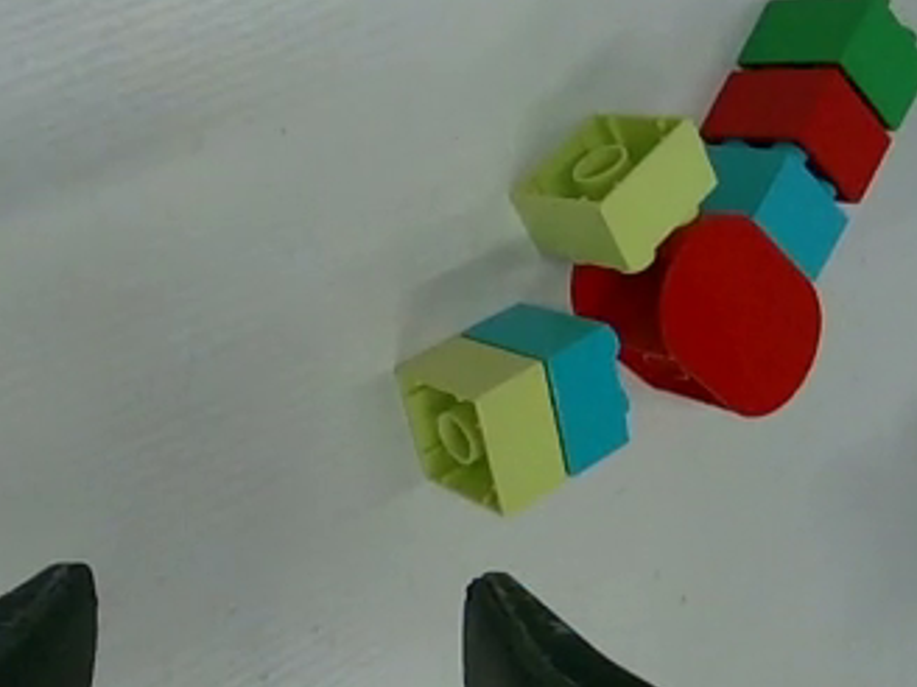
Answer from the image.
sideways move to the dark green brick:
5 in right.
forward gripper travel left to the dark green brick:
7 in.
